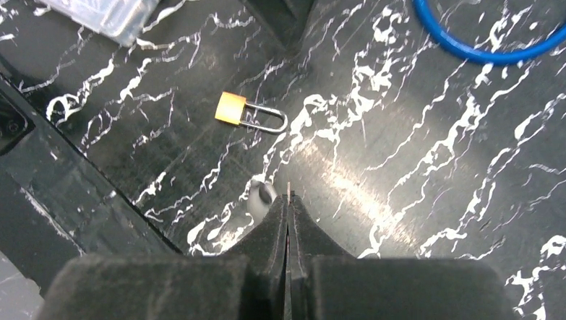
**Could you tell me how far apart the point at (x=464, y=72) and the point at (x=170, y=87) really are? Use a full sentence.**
The estimated distance from the point at (x=170, y=87) to the point at (x=464, y=72) is 321 mm.

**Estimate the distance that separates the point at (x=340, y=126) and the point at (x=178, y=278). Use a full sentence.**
distance from the point at (x=340, y=126) to the point at (x=178, y=278) is roughly 311 mm

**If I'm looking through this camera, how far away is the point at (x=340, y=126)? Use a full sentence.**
The range from the camera to the point at (x=340, y=126) is 332 mm.

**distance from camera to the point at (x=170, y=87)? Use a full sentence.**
The point at (x=170, y=87) lies at roughly 341 mm from the camera.

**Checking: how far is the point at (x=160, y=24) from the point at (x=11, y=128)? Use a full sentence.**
The 3D distance between the point at (x=160, y=24) and the point at (x=11, y=128) comes to 189 mm.

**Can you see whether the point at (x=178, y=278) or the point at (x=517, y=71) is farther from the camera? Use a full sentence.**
Of the point at (x=178, y=278) and the point at (x=517, y=71), the one with the larger depth is the point at (x=517, y=71).

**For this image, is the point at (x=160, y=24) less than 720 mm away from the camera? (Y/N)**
Y

